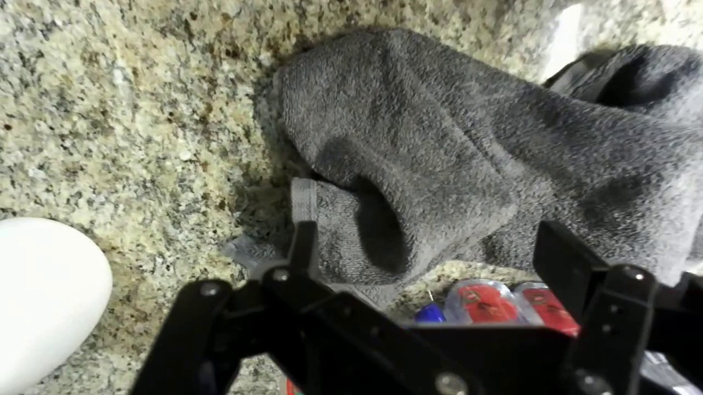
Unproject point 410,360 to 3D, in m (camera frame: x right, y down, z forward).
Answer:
(0.011, 0.030, 0.075)

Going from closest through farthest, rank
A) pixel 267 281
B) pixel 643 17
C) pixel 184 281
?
1. pixel 267 281
2. pixel 643 17
3. pixel 184 281

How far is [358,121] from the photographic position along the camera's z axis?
1.051 feet

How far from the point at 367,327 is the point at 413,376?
0.018m

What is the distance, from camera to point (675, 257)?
1.052 feet

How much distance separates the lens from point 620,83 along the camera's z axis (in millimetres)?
311

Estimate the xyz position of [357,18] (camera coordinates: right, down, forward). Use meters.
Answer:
(0.003, -0.136, 0.305)

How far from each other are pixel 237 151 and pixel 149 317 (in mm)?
203

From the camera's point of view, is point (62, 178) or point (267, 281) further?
point (62, 178)

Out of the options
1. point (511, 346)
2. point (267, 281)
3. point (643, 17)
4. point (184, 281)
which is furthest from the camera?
point (184, 281)

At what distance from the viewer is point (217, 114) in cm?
32.6

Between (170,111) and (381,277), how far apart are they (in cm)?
21.3

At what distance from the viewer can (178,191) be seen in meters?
0.352

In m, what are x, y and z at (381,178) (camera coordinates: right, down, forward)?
(0.020, -0.015, 0.283)

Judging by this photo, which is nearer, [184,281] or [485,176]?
[485,176]

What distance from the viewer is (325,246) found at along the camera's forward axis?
310 mm

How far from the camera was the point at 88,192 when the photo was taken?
13.57 inches

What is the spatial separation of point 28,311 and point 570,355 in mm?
340

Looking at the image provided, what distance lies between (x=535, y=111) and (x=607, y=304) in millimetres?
260

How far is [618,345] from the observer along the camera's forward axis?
0.267 feet

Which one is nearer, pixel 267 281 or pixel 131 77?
pixel 267 281

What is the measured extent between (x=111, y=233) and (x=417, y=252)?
0.906 feet

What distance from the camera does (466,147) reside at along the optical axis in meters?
0.318
